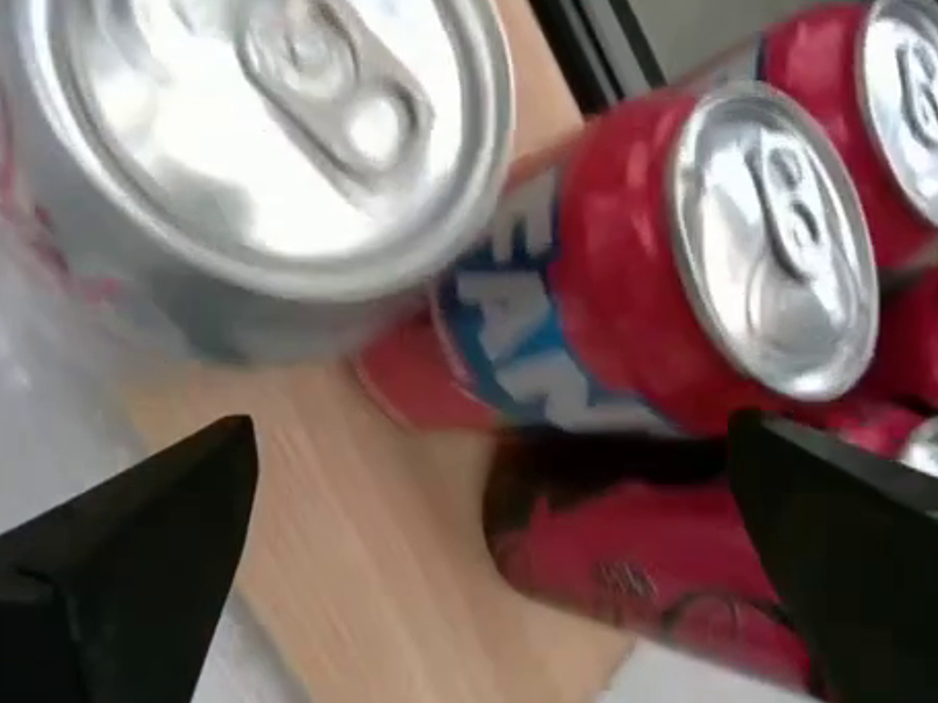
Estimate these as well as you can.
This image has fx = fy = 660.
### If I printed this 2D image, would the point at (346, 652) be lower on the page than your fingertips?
yes

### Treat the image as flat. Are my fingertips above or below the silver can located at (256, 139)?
below

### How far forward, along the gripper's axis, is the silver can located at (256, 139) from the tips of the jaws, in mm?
16 millimetres

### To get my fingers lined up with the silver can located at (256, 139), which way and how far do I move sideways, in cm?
left 3.9 centimetres

